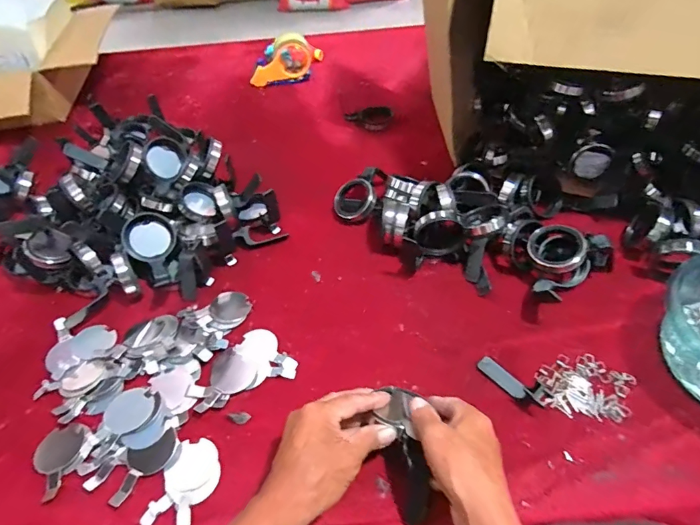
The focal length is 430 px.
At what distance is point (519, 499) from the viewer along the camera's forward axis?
17.35 inches

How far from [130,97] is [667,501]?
1383 mm

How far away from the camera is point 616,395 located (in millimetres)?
501

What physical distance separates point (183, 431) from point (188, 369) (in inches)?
3.07

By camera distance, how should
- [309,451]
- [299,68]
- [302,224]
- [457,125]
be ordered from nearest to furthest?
[309,451], [302,224], [457,125], [299,68]

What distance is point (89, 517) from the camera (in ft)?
1.477

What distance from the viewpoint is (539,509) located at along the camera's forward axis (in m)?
0.436

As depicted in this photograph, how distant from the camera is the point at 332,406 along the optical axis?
424 millimetres

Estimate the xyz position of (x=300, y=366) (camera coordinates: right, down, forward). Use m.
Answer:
(-0.063, 0.134, 0.551)

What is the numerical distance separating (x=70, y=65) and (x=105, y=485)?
94.1 centimetres

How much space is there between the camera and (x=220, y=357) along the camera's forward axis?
0.562 metres

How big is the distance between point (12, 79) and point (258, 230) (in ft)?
2.527

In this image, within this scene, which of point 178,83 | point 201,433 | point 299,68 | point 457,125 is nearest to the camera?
point 201,433

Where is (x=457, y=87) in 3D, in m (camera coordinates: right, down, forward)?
(0.211, -0.344, 0.842)

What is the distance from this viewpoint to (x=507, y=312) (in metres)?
0.597

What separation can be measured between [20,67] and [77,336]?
0.769m

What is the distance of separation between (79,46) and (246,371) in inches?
37.37

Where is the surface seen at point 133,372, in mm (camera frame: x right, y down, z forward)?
(-281, 143, 556)

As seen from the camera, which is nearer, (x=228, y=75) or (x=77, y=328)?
(x=77, y=328)

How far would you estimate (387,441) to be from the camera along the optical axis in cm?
43.4

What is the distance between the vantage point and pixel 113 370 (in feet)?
1.834

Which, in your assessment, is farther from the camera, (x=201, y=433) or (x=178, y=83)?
(x=178, y=83)
